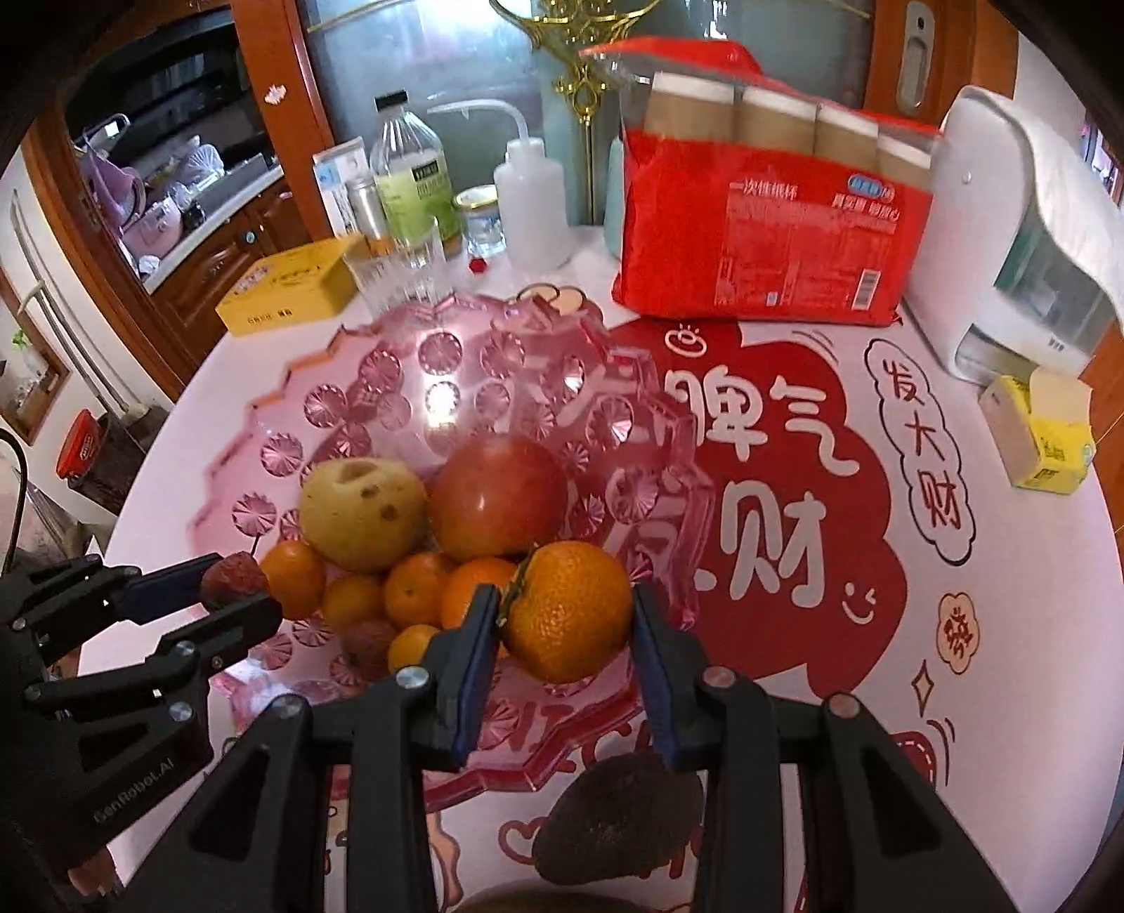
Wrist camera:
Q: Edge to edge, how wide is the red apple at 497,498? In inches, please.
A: 2.6 in.
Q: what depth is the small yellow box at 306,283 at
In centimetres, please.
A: 33.4 cm.
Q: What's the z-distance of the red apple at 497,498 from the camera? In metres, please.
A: 0.182 m.
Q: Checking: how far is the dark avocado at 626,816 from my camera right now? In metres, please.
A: 0.124 m.
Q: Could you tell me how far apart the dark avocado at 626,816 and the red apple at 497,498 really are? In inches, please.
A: 5.6 in.
